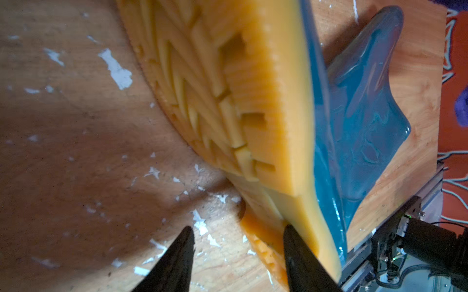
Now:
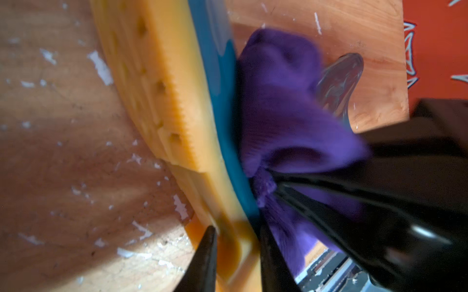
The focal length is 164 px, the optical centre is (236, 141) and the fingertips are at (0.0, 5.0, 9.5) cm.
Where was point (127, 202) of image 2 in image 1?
[144, 220]
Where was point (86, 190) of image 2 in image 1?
[101, 208]
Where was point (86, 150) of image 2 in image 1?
[100, 164]
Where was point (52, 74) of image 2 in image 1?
[60, 78]
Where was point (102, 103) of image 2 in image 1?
[116, 111]
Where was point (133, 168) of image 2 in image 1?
[151, 181]
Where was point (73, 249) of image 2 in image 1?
[89, 270]
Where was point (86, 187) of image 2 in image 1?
[101, 205]
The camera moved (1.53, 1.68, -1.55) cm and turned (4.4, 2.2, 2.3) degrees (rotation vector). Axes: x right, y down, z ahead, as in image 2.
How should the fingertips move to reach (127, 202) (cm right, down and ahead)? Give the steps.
Match in image 1: (144, 220)
Lens distortion: small
With the camera's turn undone = (144, 220) rotated by (-4.4, -2.2, -2.3) degrees = (135, 242)
Parallax in y = 242 - 202 = 40 px
Pixels from centre = 242 - 141 = 101 px
Depth = (focal length * move down - pixels from centre * move ahead) / parallax = (164 * 1.68 - 101 * (-1.55)) / 40 = (275.52 - (-156.55)) / 40 = 432.07 / 40 = 10.8 cm
Right of the camera ≈ -7.2 cm
Down from the camera ≈ 3.8 cm
Offset = (right, down, depth) - fingertips = (-7.2, 3.8, 10.8) - (0.0, 5.0, 9.5) = (-7.2, -1.2, 1.3) cm
Would the fingertips close on that exact spot? no
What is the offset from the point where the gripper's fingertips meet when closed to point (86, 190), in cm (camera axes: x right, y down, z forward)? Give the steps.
Match in image 1: (101, 208)
Lens distortion: small
With the camera's turn undone = (101, 208) rotated by (-4.4, -2.2, -2.3) degrees = (88, 232)
Parallax in y = 232 - 190 = 42 px
Pixels from centre = 232 - 141 = 91 px
Depth = (focal length * move down - pixels from centre * move ahead) / parallax = (164 * 1.68 - 91 * (-1.55)) / 42 = (275.52 - (-141.05)) / 42 = 416.57 / 42 = 9.9 cm
Right of the camera ≈ -9.1 cm
Down from the camera ≈ 2.8 cm
Offset = (right, down, depth) - fingertips = (-9.1, 2.8, 9.9) - (0.0, 5.0, 9.5) = (-9.1, -2.2, 0.4) cm
Would the fingertips close on that exact spot? no
